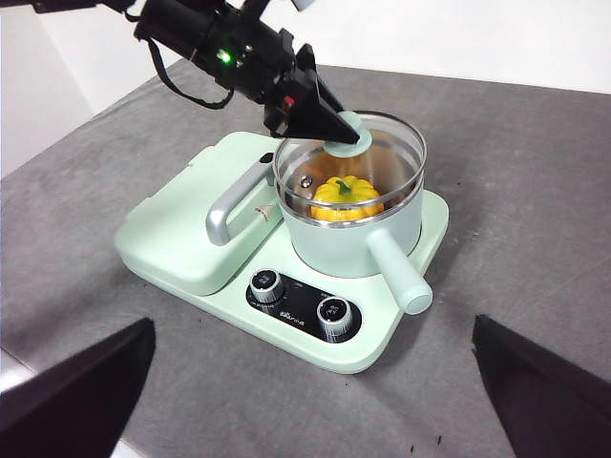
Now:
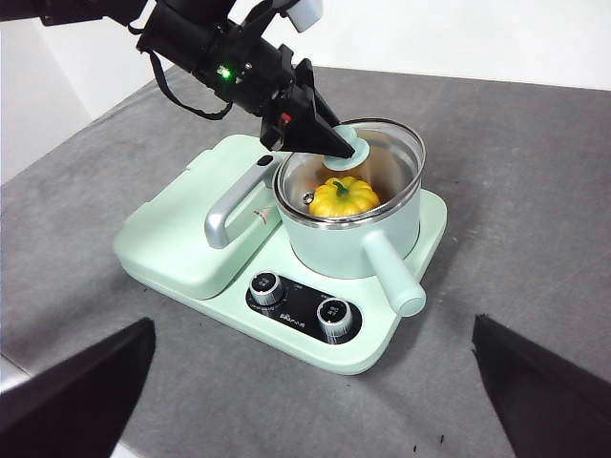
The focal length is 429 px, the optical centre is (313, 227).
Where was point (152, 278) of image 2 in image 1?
[152, 273]
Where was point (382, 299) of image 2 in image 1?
[382, 298]
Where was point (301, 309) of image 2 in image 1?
[301, 307]
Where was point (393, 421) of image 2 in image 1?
[391, 421]
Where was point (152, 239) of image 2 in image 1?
[153, 234]
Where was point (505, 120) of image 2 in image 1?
[508, 122]
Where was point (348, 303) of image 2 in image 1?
[349, 303]
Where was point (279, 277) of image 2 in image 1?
[279, 274]
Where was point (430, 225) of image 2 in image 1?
[431, 226]
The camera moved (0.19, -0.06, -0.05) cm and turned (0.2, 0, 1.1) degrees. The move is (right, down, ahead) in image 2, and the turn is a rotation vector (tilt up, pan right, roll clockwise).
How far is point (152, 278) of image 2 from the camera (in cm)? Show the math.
In image 1: (152, 273)
Lens distortion: small
With the camera's turn undone = (152, 273) rotated by (-0.2, 0, -1.1) degrees = (153, 278)
Shift in x = 153 - 152 = 1 px, too small to triangulate
Estimated depth: about 51.2 cm
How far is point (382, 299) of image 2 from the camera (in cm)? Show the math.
In image 1: (382, 298)
Lens distortion: small
With the camera's turn undone = (382, 298) rotated by (-0.2, 0, -1.1) degrees = (383, 298)
Shift in x = 383 - 382 = 1 px, too small to triangulate
Estimated depth: about 43.9 cm
